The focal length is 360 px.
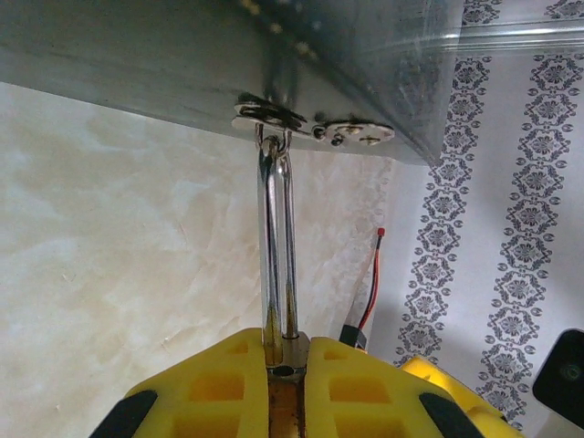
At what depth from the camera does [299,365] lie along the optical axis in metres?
0.076

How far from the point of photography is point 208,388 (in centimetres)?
7.1

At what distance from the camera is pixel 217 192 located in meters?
0.163

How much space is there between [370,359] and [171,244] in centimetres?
9.3

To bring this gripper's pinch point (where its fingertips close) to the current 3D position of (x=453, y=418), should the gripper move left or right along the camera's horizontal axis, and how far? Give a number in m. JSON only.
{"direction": "right", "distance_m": 0.026}

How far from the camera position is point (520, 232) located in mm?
580

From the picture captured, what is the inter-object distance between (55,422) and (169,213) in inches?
2.97

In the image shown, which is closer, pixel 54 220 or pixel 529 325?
pixel 54 220

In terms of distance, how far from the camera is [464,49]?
64.5 cm

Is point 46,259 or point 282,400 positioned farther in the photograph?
point 46,259

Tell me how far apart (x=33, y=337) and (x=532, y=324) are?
66.0 cm

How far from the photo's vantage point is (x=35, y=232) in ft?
0.311

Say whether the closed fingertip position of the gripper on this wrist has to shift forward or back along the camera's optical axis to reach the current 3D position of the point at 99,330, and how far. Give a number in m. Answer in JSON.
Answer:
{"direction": "forward", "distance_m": 0.024}

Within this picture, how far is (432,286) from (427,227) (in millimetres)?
104

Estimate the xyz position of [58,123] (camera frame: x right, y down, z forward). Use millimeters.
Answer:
(-61, -26, 95)

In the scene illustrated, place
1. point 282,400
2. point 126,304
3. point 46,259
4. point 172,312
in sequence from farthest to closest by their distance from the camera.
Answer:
point 172,312, point 126,304, point 46,259, point 282,400

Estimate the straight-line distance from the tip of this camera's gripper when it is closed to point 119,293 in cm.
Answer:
6.5

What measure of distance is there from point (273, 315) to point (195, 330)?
0.096m

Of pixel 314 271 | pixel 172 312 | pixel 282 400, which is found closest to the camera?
pixel 282 400

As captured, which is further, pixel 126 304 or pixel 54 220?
pixel 126 304

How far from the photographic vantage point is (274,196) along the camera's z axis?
0.257 ft

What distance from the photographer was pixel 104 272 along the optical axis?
0.116 metres

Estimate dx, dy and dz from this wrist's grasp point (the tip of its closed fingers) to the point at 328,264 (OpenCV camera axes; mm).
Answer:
(38, 4, 231)

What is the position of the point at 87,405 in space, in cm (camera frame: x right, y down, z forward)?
(-6.6, 6.1, 11.8)

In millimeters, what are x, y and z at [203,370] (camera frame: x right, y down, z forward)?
(-16, 30, 72)

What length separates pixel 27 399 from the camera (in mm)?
100

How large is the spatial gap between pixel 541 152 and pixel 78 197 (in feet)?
2.251
